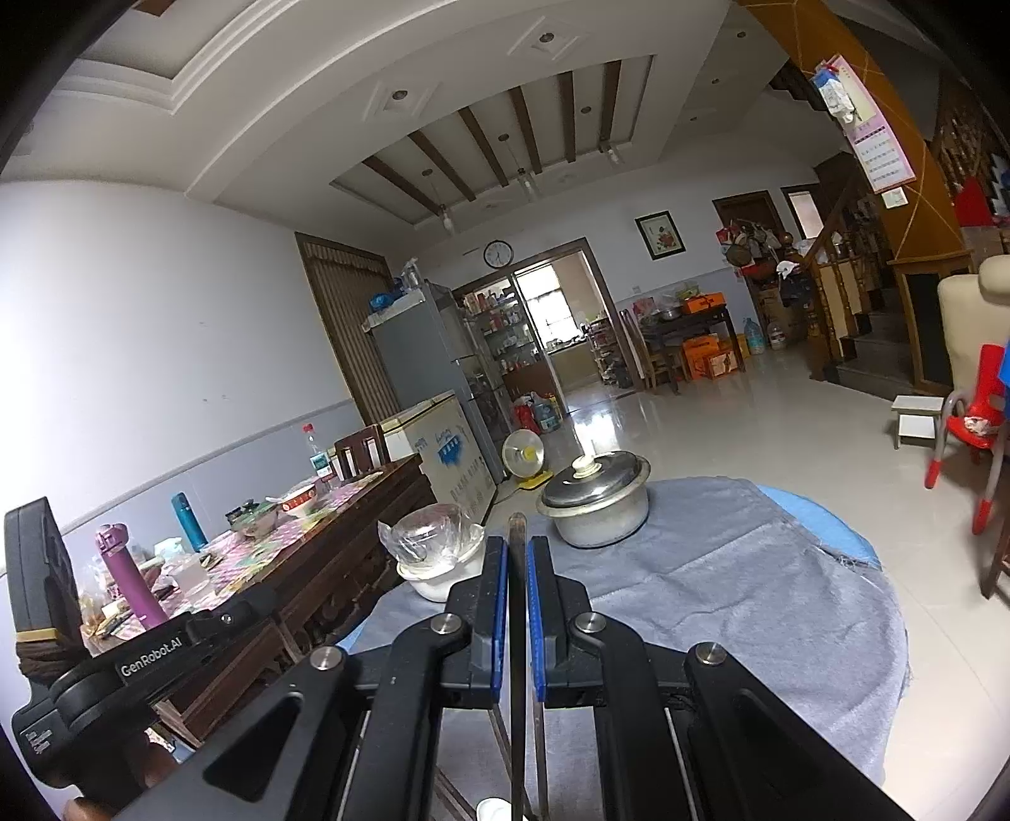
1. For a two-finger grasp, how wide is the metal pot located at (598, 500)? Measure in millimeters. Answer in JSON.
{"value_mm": 203}
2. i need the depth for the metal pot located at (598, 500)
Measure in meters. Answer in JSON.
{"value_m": 0.622}
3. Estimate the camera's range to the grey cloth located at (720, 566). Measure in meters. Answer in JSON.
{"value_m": 0.468}
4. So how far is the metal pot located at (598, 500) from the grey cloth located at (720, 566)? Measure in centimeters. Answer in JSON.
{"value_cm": 22.9}
